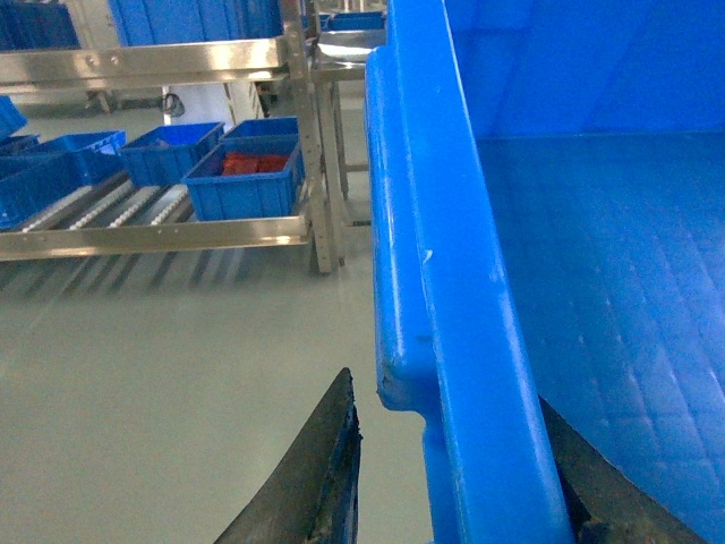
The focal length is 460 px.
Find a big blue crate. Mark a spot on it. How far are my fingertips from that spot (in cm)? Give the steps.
Where the fingertips would meet: pixel (412, 385), depth ≈ 10.0 cm
Big blue crate: pixel (253, 195), depth ≈ 143.5 cm
Ahead = object depth - fingertip depth = 143.5 - 10.0 = 133.5 cm
Right of the fingertips ≈ -38.3 cm
Down from the fingertips ≈ -29.4 cm
Straight-line distance = √(ahead² + right² + down²) = √(133.5² + (-38.3)² + (-29.4)²) = 142.0 cm
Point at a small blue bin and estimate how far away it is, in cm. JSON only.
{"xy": [147, 161], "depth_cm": 183.9}
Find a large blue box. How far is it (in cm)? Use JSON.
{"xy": [147, 22], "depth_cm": 112.2}
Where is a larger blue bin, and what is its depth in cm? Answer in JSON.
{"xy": [564, 269], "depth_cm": 26.5}
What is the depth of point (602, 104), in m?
0.287
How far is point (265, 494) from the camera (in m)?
0.064
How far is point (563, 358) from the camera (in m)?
0.238
